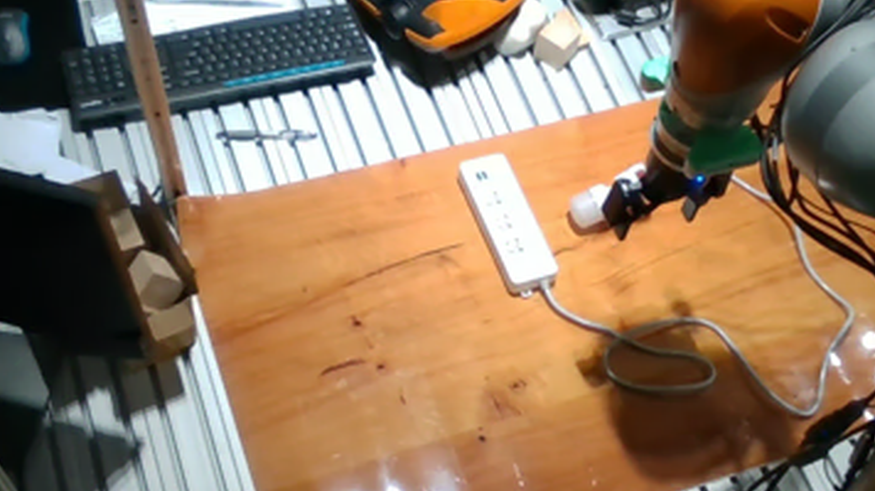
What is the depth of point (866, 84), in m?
0.837
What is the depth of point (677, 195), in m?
1.274
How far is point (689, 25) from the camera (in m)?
1.005
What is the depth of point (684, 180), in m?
1.202
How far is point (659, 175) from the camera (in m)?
1.213
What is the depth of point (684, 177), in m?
1.198
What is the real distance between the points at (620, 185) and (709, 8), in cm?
29.2
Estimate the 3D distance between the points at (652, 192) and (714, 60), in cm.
25.9
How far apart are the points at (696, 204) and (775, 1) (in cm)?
38.8
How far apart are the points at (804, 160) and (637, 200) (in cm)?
38.5
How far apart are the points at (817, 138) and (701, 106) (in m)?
0.228
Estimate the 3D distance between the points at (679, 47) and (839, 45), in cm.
20.4
